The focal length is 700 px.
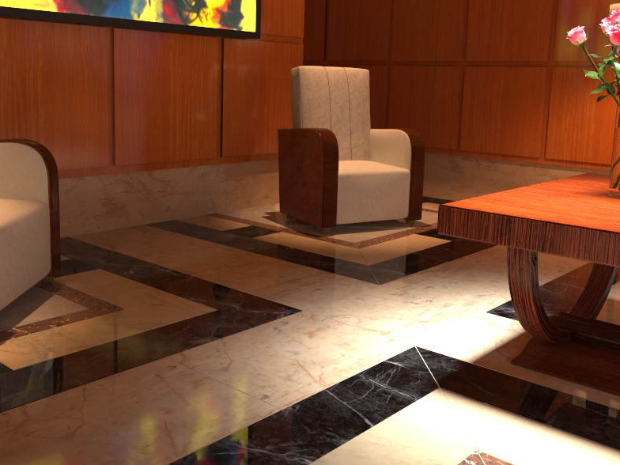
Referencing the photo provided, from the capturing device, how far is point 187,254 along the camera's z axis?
3.49m

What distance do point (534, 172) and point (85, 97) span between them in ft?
12.8

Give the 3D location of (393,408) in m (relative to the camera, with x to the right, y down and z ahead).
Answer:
(0.23, 0.47, 1.93)

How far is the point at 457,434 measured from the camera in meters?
1.80

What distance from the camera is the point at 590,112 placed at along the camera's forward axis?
5566 mm

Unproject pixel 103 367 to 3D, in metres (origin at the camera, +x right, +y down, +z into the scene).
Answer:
(-0.62, 0.40, 2.12)

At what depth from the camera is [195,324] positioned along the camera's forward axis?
2.51 meters

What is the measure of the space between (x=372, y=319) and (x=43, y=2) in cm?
222

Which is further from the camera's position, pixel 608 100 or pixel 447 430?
pixel 608 100

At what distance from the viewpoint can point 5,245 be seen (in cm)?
241

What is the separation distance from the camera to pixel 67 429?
1.75 meters

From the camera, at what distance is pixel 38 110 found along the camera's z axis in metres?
3.49

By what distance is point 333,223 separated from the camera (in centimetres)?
404

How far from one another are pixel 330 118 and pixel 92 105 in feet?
4.80

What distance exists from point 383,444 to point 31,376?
1.03m

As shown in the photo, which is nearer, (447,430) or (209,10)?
(447,430)

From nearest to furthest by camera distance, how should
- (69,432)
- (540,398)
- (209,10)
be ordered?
(69,432)
(540,398)
(209,10)

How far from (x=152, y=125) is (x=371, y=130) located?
1428mm

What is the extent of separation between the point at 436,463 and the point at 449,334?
2.90ft

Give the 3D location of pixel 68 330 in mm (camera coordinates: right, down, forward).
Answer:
(-825, 335, 2407)

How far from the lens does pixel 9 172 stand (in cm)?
278

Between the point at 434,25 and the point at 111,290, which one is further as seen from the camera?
the point at 434,25

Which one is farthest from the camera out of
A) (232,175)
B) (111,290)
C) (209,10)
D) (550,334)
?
(232,175)
